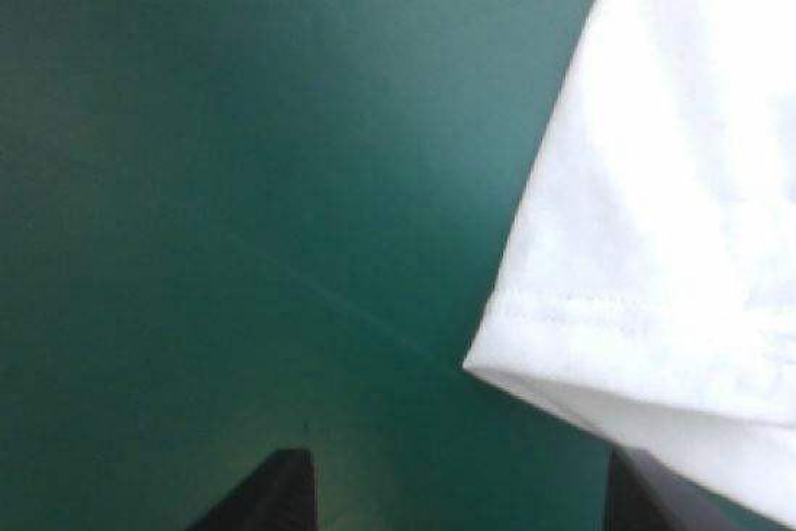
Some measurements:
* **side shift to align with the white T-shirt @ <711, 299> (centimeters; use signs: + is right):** +6.2
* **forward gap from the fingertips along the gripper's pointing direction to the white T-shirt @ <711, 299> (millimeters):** 67
